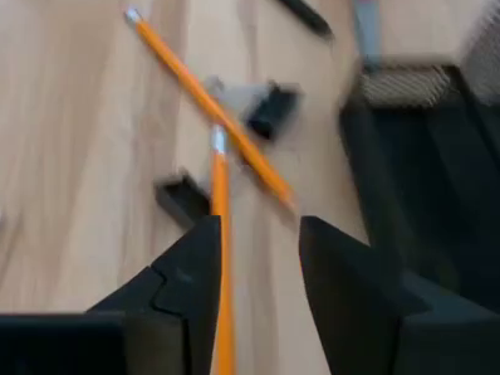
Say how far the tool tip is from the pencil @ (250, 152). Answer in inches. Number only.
3.9
